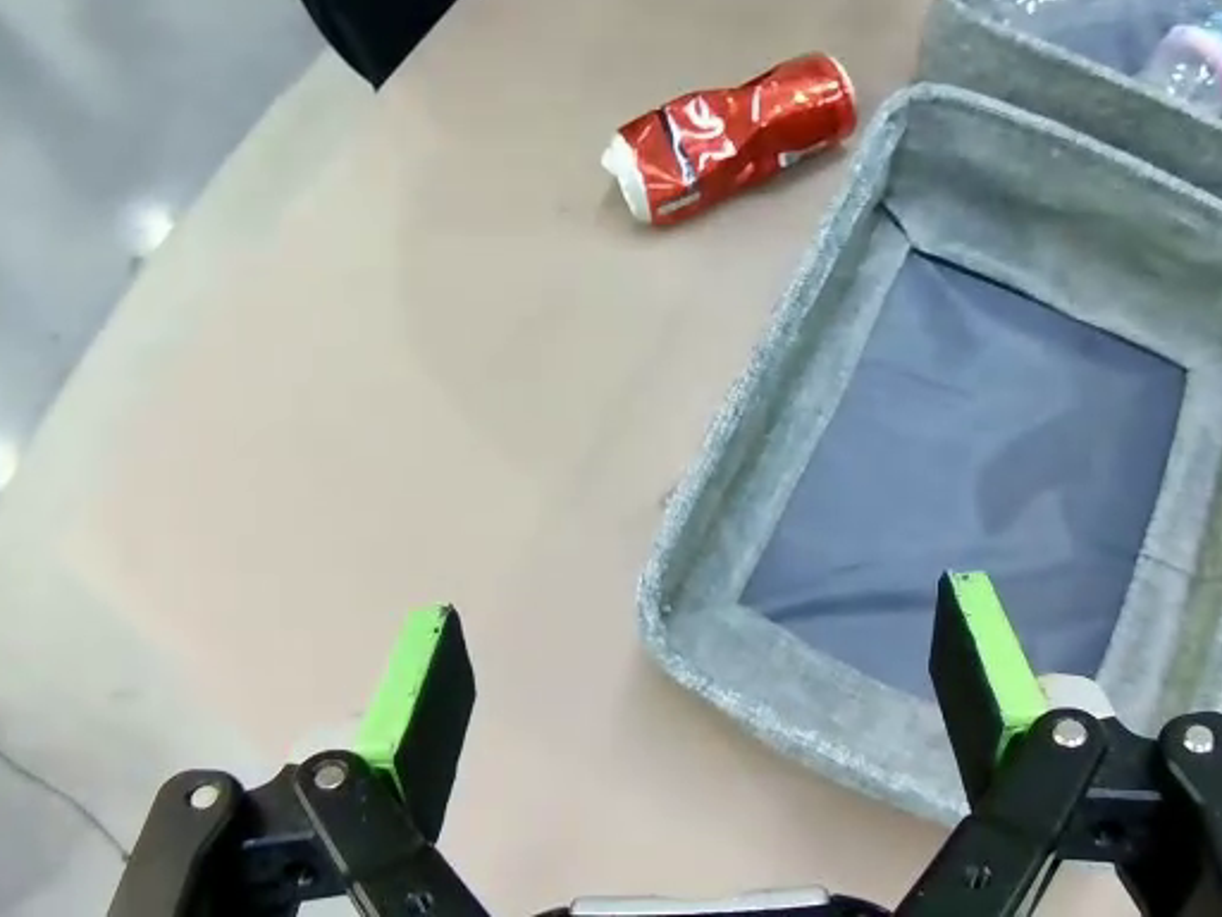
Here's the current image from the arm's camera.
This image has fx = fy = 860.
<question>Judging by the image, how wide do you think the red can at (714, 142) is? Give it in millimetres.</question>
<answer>52</answer>
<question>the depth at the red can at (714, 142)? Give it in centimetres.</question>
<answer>41.9</answer>
